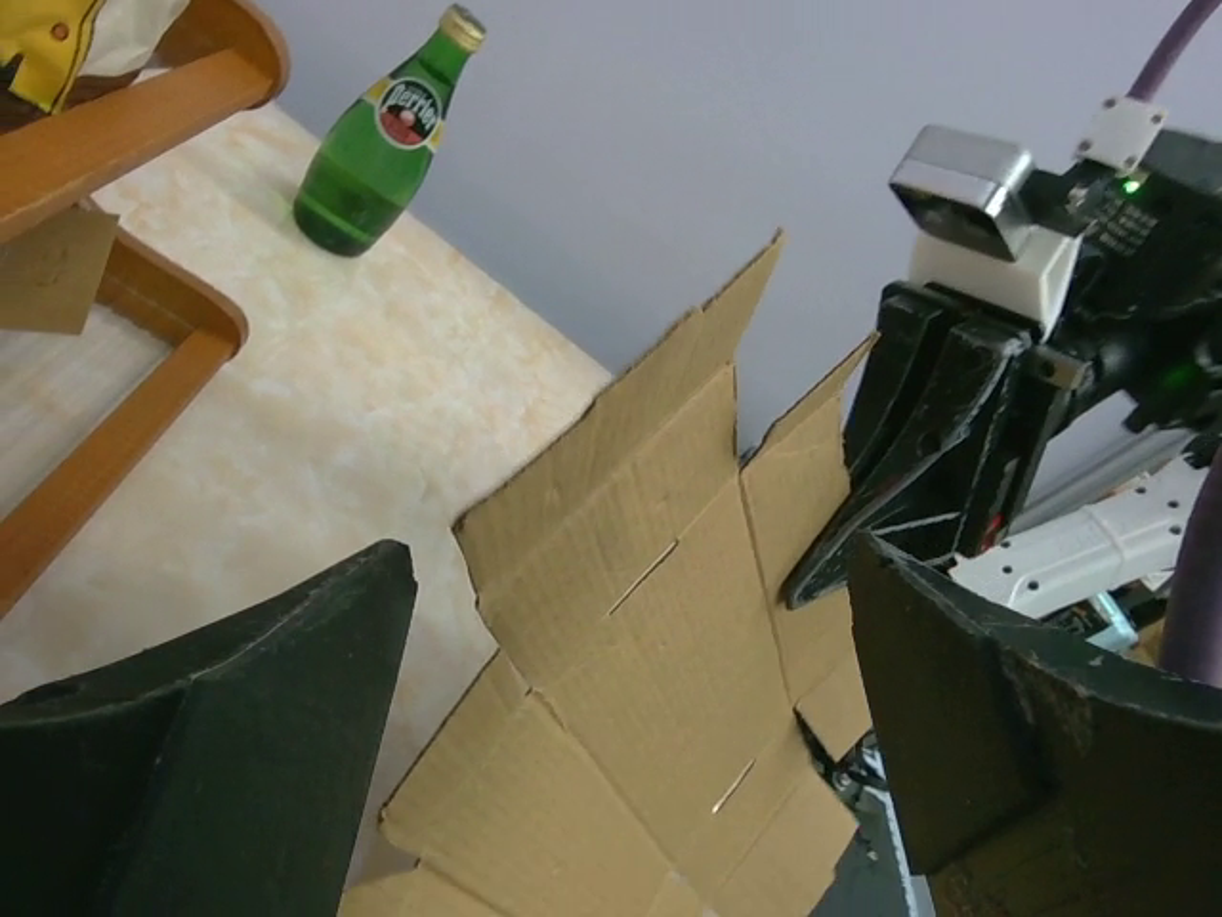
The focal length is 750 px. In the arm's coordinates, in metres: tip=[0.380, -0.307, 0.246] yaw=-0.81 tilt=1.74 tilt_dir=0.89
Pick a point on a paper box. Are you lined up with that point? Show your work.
Paper box: pixel (566, 746)
Going straight down, the gripper lands at: (492, 677)
Error right in the picture ≈ 0.039 m
Error up in the picture ≈ 0.011 m (measured parallel to the ground, though from here the point appears below the landing spot)
Picture right, in the arm's axes = (cos(yaw), sin(yaw)) = (cos(-0.81), sin(-0.81)) = (0.689, -0.724)
Picture up, in the arm's axes = (-sin(yaw), cos(yaw)) = (0.724, 0.689)
Move = error right × picture right + error up × picture up = 0.039 × (0.689, -0.724) + 0.011 × (0.724, 0.689) = (0.035, -0.021) m
Target = tip + move = (0.380, -0.307) + (0.035, -0.021) = (0.415, -0.328) m
Distance to move = √(0.035² + (-0.021)²) = 0.041 m
Lined up (within 0.02 m)? 0.041 ≥ 0.02, so no
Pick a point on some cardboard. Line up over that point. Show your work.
Cardboard: pixel (52, 266)
Going straight down, the gripper lands at: (492, 677)
Error right in the picture ≈ -0.170 m
Error up in the picture ≈ 0.158 m
Picture right, in the arm's axes = (cos(yaw), sin(yaw)) = (cos(-0.81), sin(-0.81)) = (0.689, -0.724)
Picture up, in the arm's axes = (-sin(yaw), cos(yaw)) = (0.724, 0.689)
Move = error right × picture right + error up × picture up = -0.170 × (0.689, -0.724) + 0.158 × (0.724, 0.689) = (-0.003, 0.232) m
Target = tip + move = (0.380, -0.307) + (-0.003, 0.232) = (0.377, -0.075) m
Distance to move = √((-0.003)² + 0.232²) = 0.232 m
Lined up before moving (within 0.02 m)? 0.232 ≥ 0.02, so no
